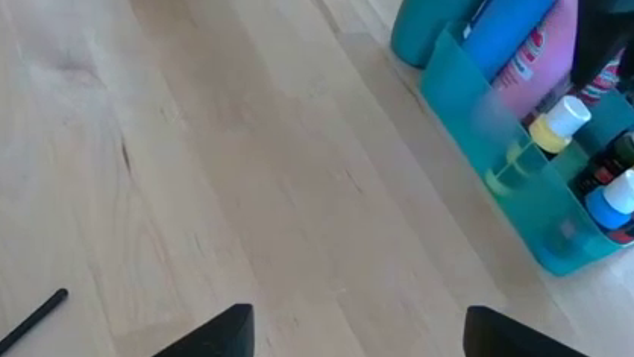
fingertip-to-bottle located at [514, 9] distance	39 centimeters
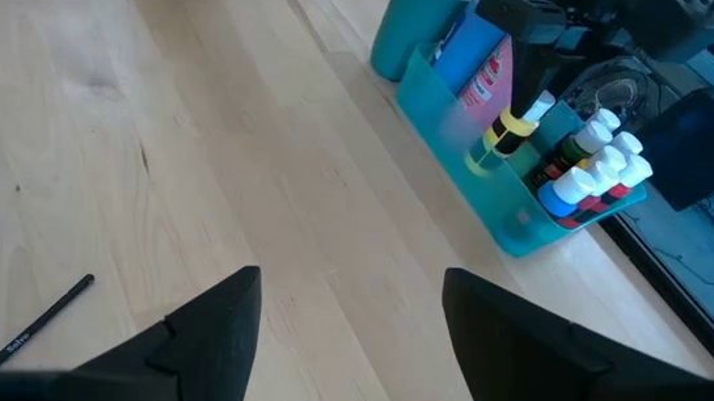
fingertip-to-white cap located at [574, 185] distance	33 centimeters
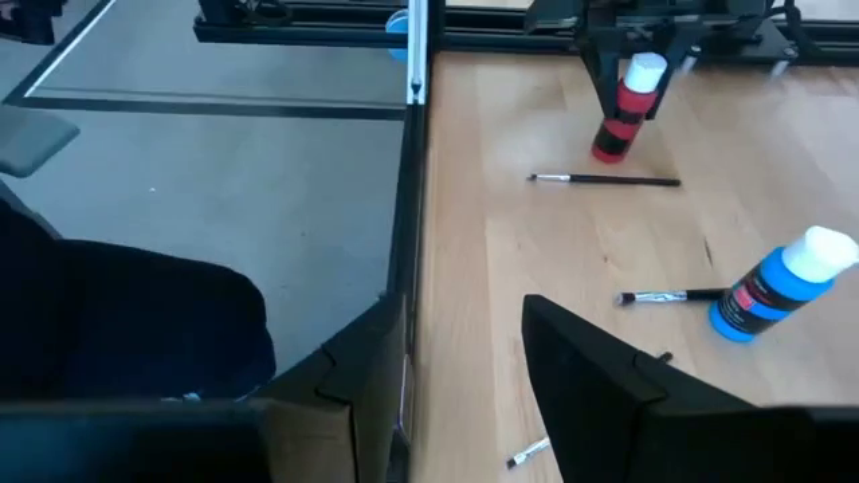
fingertip-to-blue bottle located at [795, 275] distance	25 centimeters
